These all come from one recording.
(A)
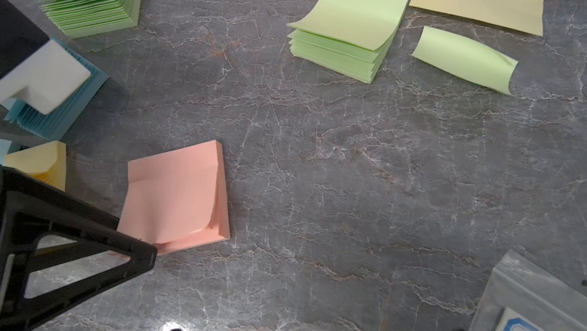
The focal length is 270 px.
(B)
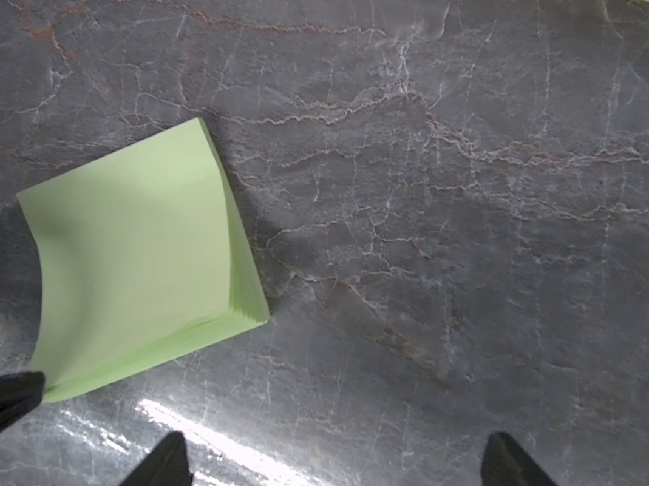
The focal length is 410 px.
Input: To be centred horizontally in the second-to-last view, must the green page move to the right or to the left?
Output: Left.
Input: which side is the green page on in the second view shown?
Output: Left.
